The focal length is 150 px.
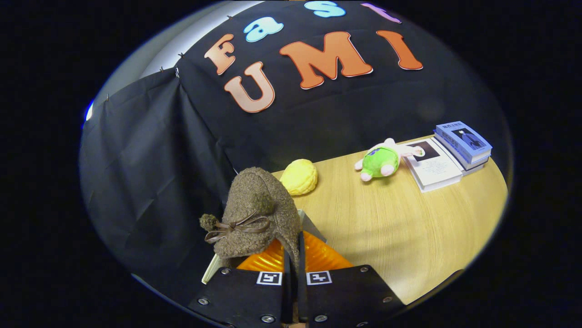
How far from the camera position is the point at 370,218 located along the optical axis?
14.12 inches

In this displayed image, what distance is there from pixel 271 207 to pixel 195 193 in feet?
2.87

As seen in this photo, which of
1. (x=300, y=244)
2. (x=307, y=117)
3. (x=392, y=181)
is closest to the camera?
(x=300, y=244)

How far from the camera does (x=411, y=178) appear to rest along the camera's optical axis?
378 mm

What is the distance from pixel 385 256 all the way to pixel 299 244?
0.953 ft

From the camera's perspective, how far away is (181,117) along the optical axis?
2.476 ft

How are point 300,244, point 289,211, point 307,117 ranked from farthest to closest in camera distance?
point 307,117 > point 289,211 > point 300,244

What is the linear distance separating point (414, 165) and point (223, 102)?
1071 millimetres

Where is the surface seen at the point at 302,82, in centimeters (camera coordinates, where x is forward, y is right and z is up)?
(60.7, 3.3, 48.3)

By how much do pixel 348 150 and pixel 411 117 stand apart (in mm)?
408

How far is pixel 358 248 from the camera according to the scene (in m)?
0.30

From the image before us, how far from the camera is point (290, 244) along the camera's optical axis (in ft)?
0.35

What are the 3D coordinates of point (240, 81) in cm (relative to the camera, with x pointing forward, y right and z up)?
(68.3, -32.1, 58.9)

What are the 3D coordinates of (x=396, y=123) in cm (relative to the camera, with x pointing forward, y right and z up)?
(57.2, 49.4, 26.1)

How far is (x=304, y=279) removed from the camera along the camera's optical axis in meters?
0.06

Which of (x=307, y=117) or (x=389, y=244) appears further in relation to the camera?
(x=307, y=117)

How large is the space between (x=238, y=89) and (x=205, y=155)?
1.742 ft

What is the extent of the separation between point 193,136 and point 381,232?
3.725ft

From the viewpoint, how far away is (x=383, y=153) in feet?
1.28

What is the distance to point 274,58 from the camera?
550mm

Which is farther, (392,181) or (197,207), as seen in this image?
(197,207)

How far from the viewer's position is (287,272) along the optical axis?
74mm

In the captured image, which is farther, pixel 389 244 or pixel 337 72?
pixel 337 72
